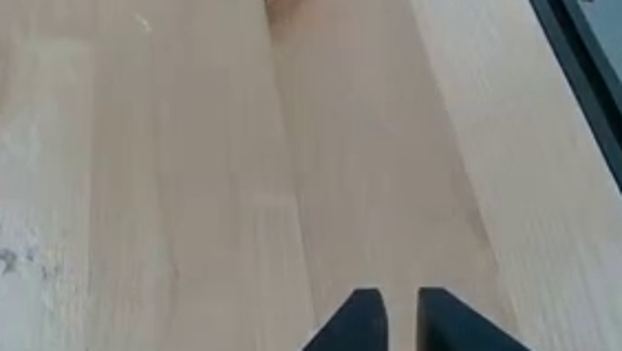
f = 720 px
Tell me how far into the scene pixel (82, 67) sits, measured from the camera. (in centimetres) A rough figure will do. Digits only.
19
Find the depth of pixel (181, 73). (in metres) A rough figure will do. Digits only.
0.19
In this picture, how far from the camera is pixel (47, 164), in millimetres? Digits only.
166
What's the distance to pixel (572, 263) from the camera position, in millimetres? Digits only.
176
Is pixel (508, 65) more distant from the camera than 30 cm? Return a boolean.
false
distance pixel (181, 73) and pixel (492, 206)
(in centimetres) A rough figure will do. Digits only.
9
